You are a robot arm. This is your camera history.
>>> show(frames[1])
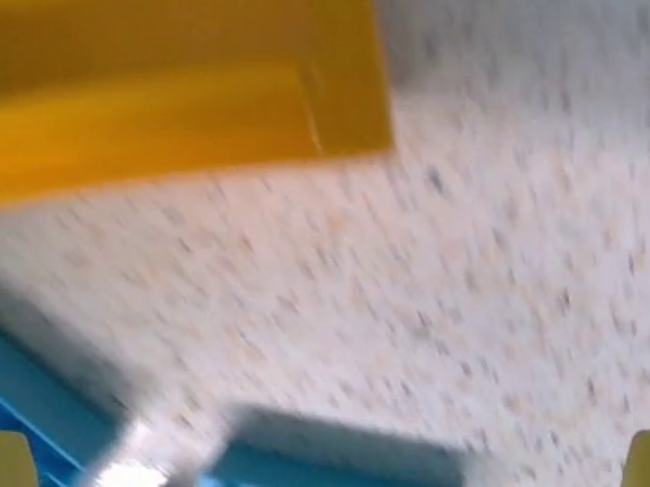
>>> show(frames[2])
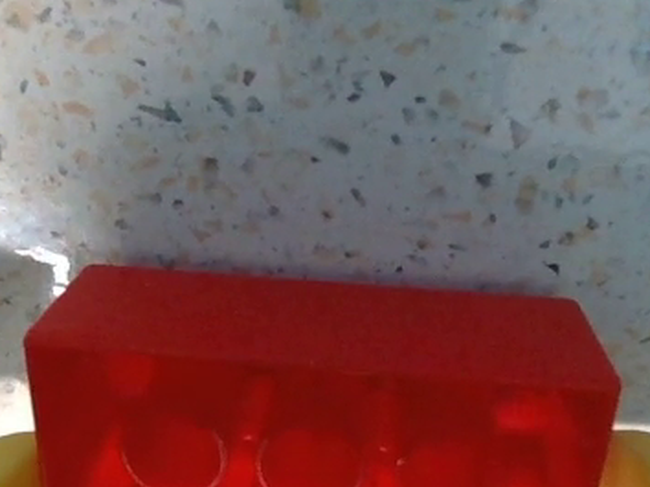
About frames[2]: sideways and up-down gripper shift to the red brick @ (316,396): left: 0.001 m, up: 0.017 m
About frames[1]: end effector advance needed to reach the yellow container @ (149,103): 0.066 m
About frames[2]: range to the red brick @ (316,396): 0.081 m
